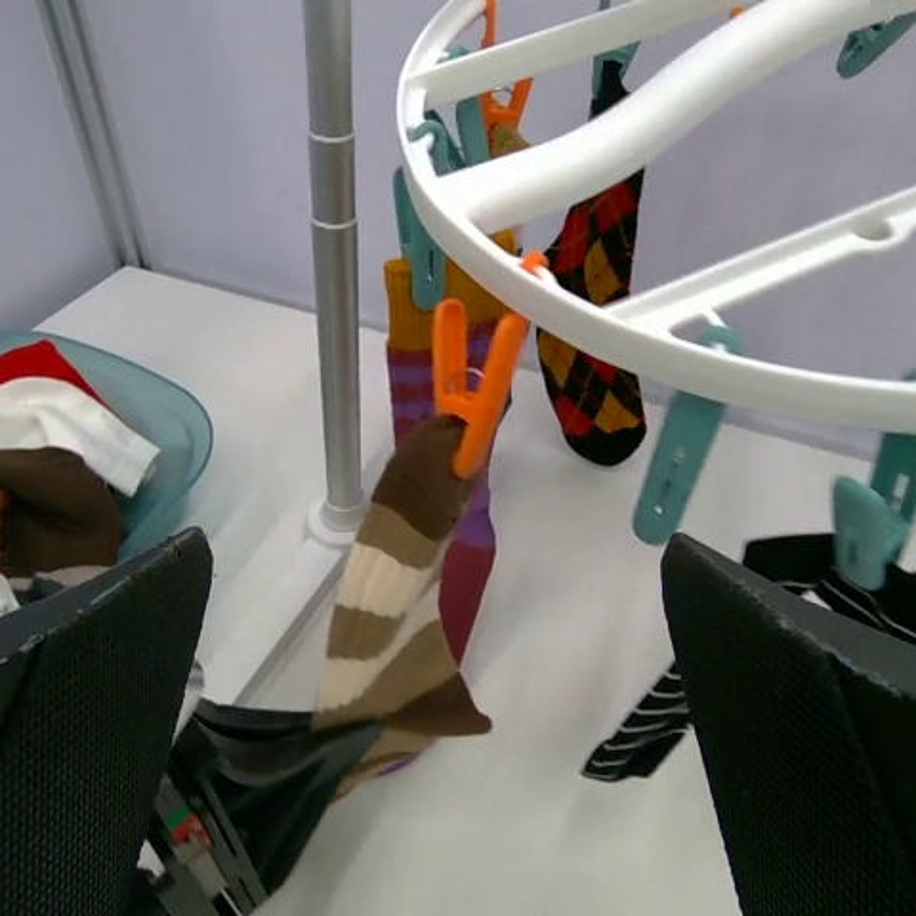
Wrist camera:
tcp to the brown-and-cream banded sock at column 394, row 676 along the approach axis, how far
No need to be exact. Write numbers in words.
Answer: Forty-five millimetres.
What side-to-side motion aligns the claw with the brown-and-cream banded sock at column 394, row 676? No need to be exact. Write numbers in words.
Answer: Left by eighteen millimetres.
Is the diamond-pattern sock at column 592, row 395 found on the right side of the jaws from the camera's view?
Answer: Yes.
How far should the end effector advance along its axis to be level with the diamond-pattern sock at column 592, row 395? No need to be exact. Write numbers in words.
Answer: Three hundred ten millimetres.
